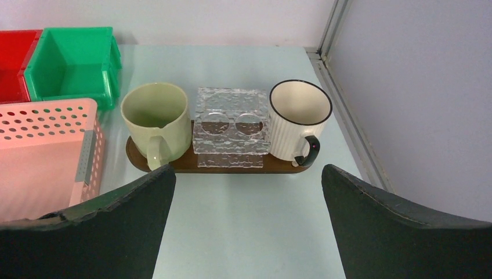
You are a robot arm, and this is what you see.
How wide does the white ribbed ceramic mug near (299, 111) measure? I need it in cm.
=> about 7.1 cm
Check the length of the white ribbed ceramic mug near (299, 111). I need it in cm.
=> about 12.1 cm
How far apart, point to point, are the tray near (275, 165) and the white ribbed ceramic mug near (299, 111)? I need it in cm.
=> about 9.4 cm
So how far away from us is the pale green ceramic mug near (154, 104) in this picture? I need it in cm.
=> about 37.2 cm
